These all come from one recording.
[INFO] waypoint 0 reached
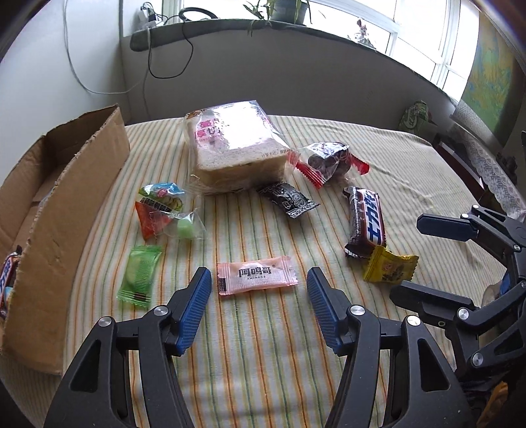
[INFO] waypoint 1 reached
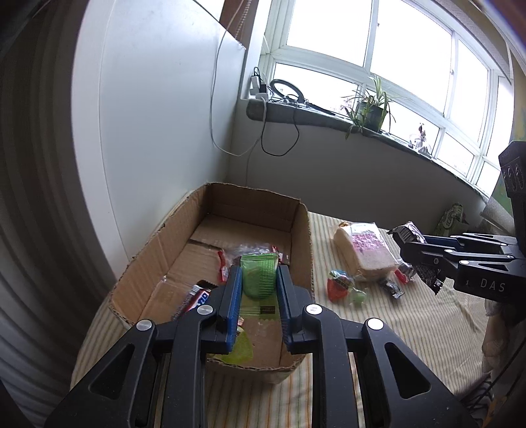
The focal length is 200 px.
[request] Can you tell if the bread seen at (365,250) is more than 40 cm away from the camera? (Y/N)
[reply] N
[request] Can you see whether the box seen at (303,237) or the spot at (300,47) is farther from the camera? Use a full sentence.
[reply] Ranking the box seen at (303,237) and the spot at (300,47) by depth, the farther comes out as the spot at (300,47).
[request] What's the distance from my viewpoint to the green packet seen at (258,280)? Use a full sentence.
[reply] From where the picture was taken, the green packet seen at (258,280) is about 11.6 cm away.
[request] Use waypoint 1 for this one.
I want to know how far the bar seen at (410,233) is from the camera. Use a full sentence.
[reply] The z-distance from the camera to the bar seen at (410,233) is 14.3 cm.
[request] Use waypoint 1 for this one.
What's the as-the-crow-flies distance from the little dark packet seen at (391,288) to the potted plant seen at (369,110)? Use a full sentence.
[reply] A string stretched from the little dark packet seen at (391,288) to the potted plant seen at (369,110) would measure 65.4 cm.
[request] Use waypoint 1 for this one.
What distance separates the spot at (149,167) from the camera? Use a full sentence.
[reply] From the lens, the spot at (149,167) is about 26.0 cm away.
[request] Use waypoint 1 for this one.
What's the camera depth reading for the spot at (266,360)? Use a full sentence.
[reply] The camera is separated from the spot at (266,360) by 16.3 cm.
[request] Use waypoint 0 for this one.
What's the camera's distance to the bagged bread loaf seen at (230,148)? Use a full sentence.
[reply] The distance from the camera to the bagged bread loaf seen at (230,148) is 16.1 cm.
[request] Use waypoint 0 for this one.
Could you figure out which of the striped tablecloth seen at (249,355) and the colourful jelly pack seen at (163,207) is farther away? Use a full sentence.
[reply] Depth comparison of the striped tablecloth seen at (249,355) and the colourful jelly pack seen at (163,207): the farther is the colourful jelly pack.
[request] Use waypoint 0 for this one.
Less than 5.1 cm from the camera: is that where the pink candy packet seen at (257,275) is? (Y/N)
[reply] N
